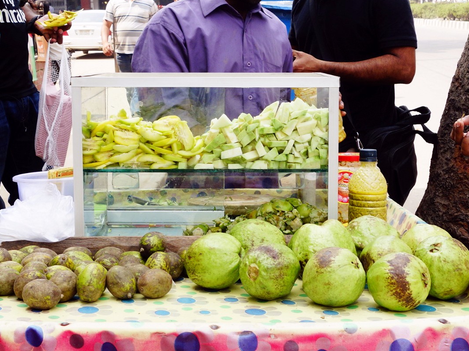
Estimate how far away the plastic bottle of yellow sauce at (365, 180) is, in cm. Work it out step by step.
Edge pixels: (368, 148), (368, 215)
Actual span ≈ 22.9 cm
Apparent span = 215 − 148 = 67 px
Focal length ≈ 630 px
Depth = focal length × actual span ÷ apparent span = 630 × 22.9 ÷ 67 = 215.3 cm
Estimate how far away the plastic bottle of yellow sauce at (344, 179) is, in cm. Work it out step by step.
Edge pixels: (349, 152), (346, 222)
Actual span ≈ 24.6 cm
Apparent span = √((349 − 346)² + (222 − 152)²) = 70 px
Depth = focal length × actual span ÷ apparent span = 630 × 24.6 ÷ 70 = 221.4 cm
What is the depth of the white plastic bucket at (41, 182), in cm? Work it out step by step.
Edge pixels: (18, 187), (73, 182)
Actual span ≈ 20.8 cm
Apparent span = √((73 − 18)² + (187 − 182)²) = 55 px
Depth = focal length × actual span ÷ apparent span = 630 × 20.8 ÷ 55 = 238.3 cm
